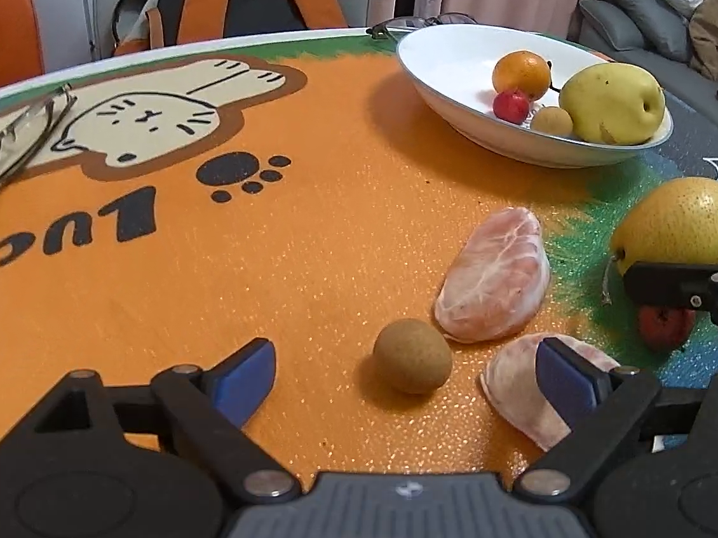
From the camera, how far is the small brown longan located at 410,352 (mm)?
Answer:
Roughly 150 mm.
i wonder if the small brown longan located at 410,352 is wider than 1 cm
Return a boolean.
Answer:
True
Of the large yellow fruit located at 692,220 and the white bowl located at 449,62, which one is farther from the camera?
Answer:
The white bowl.
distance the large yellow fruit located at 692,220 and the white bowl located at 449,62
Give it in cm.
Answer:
Roughly 23.2 cm.
